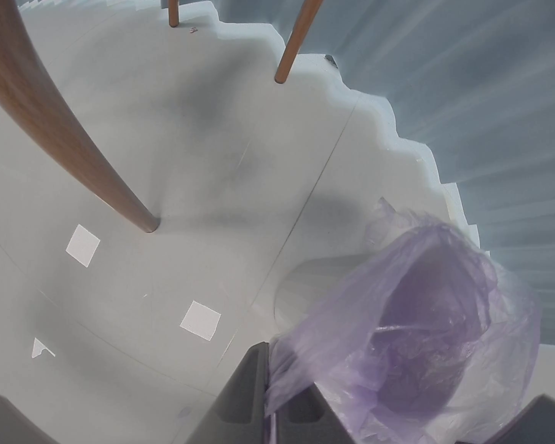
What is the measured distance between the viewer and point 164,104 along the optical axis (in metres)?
0.335

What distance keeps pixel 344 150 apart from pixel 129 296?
537 mm

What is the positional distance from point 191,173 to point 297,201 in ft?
0.678

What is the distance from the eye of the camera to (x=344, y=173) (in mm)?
444

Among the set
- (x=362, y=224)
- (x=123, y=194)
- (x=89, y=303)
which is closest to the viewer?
(x=123, y=194)

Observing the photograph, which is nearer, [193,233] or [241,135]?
[193,233]

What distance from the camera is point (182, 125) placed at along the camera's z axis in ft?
1.118

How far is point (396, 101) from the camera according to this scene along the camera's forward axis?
0.480 meters

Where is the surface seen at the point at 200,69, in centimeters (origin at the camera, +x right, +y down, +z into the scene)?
(-16.9, -35.5, 37.4)

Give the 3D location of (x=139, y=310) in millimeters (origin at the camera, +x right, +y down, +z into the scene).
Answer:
(-228, 143, 260)

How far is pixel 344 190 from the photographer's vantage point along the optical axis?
1.426 ft

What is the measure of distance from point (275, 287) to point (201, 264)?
0.451ft

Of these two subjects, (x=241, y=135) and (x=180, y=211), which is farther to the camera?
(x=241, y=135)

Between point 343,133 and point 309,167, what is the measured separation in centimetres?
15.5

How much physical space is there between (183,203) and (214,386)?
33.2cm

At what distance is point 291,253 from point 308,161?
7.89 inches

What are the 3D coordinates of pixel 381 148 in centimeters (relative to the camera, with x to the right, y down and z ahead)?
(29.2, -20.9, 50.8)

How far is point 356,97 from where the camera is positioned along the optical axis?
1.696ft

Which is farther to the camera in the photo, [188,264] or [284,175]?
[284,175]

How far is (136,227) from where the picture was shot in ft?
0.933

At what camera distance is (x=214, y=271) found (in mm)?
316

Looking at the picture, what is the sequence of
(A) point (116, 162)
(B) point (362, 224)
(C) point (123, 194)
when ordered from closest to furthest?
(C) point (123, 194) < (A) point (116, 162) < (B) point (362, 224)

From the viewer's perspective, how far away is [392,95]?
0.478m
